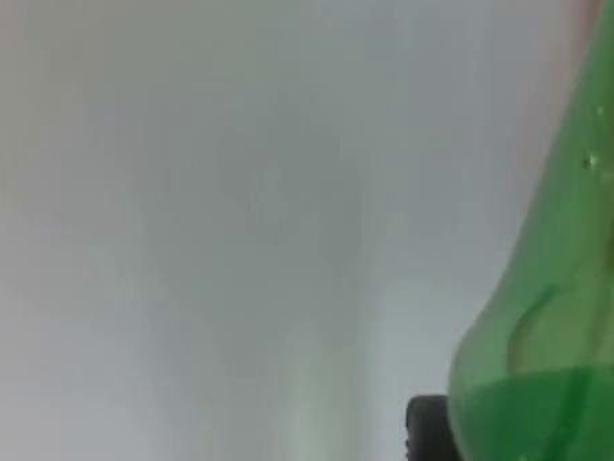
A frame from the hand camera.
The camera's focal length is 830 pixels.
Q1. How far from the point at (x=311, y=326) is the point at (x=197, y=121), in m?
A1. 0.066 m.

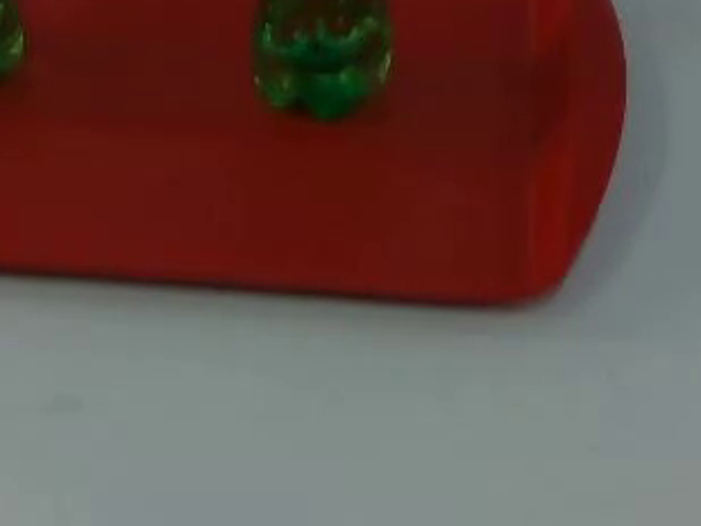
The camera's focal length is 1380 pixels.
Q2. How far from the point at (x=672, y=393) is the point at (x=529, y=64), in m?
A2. 0.192 m.

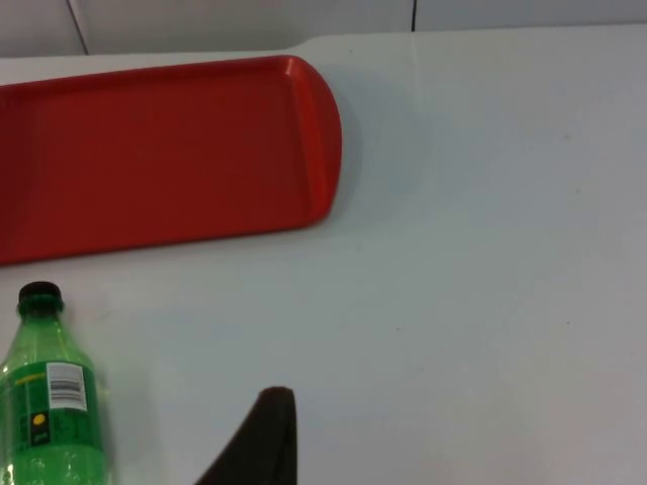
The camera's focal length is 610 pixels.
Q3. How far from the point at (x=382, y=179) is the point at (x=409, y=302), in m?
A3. 0.142 m.

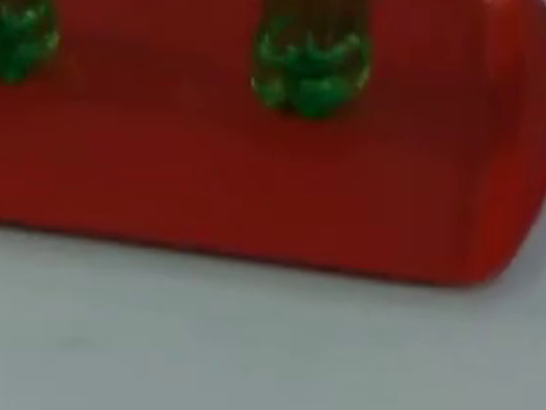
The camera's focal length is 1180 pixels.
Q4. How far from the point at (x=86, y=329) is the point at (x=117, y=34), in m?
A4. 0.218 m.

